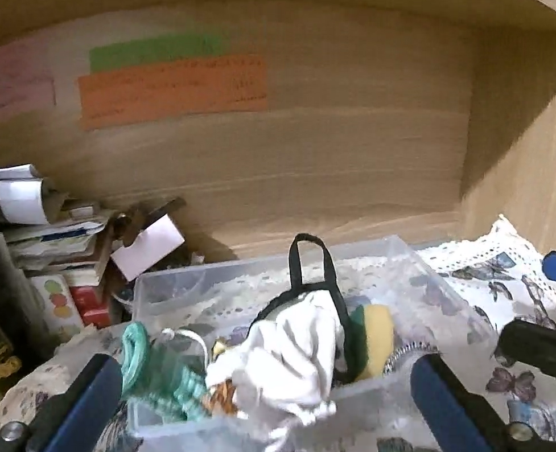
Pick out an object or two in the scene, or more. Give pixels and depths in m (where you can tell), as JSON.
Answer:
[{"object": "teal cord", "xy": [153, 374]}, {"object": "white drawstring pouch", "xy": [296, 363], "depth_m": 0.174}, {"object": "clear plastic bin", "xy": [438, 289]}, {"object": "black strap", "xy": [313, 261], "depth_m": 0.329}, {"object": "yellow-green sponge", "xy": [373, 340], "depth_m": 0.265}, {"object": "wooden back panel", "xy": [267, 164], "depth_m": 0.412}]

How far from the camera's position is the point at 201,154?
1.259 ft

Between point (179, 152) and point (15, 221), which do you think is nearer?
point (15, 221)

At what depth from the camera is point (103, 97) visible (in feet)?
1.06

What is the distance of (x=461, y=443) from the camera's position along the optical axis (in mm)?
67

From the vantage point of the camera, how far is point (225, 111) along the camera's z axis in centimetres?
37.2

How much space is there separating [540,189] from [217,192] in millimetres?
412

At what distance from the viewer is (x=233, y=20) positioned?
331 mm

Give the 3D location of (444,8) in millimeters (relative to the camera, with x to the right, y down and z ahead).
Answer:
(186, -248, 304)

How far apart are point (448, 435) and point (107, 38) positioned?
40.6cm

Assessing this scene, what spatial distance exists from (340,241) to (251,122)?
208 millimetres

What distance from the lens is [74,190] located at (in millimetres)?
349

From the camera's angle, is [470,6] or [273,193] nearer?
[470,6]

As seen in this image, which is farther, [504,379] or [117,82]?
[117,82]

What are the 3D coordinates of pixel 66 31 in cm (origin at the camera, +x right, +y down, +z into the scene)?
(-21.7, -21.2, 27.7)

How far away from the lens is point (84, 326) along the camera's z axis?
0.960ft

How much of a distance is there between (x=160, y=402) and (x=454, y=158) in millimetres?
504

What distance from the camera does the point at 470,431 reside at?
0.212 feet
